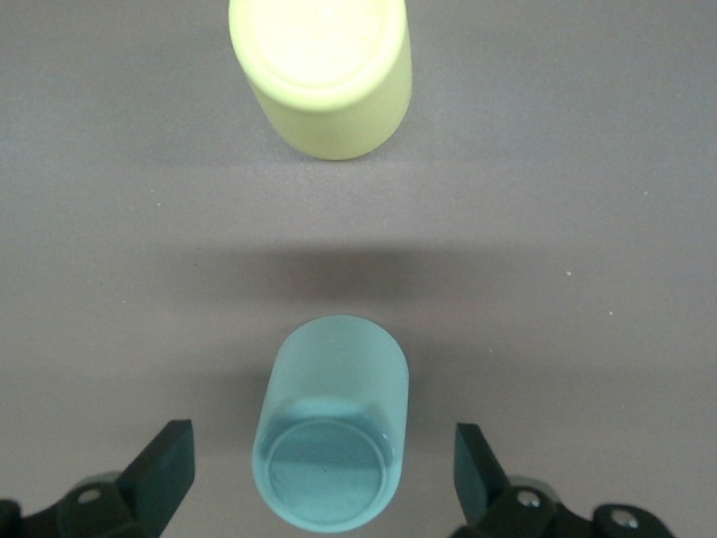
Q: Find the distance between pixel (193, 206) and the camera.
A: 0.230 m
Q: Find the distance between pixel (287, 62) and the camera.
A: 0.140 m
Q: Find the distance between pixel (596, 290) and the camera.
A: 0.233 m
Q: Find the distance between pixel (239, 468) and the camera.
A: 0.253 m
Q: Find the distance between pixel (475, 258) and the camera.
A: 0.232 m
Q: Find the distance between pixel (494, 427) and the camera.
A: 0.246 m
